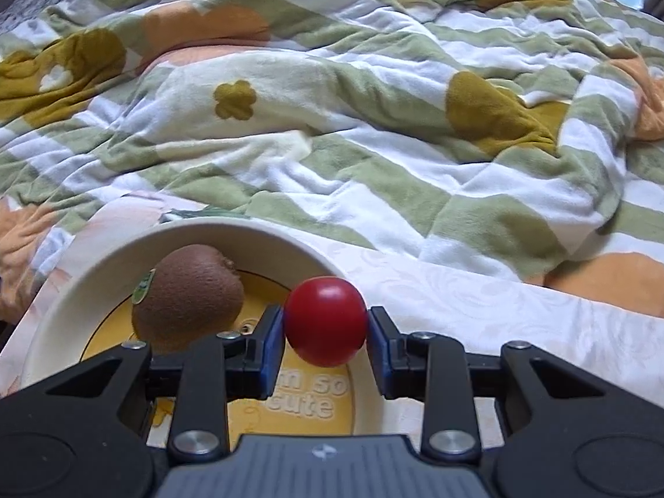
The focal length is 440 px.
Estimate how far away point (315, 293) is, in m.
0.13
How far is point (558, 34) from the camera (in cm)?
66.8
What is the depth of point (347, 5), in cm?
68.7
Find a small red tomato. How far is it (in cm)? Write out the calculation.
Pixel: (324, 313)
Opposite edges: (325, 277), (325, 366)
Size in pixels = 366 - 277 = 89 px
Real size ≈ 2.8 cm
Distance = focal length · real size / size in pixels = 440 · 2.8 / 89 = 13.8 cm
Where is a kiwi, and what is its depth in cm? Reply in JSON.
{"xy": [195, 295], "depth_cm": 19.5}
